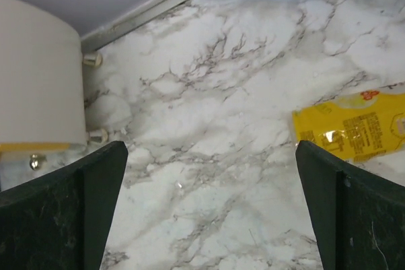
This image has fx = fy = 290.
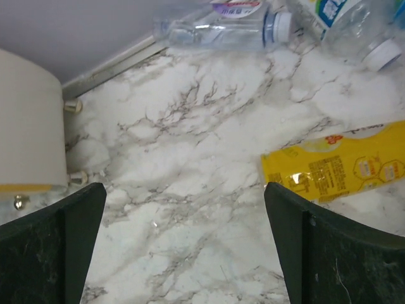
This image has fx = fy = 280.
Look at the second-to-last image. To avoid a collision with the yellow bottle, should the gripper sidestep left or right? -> Left.
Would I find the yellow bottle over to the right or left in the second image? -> Right.
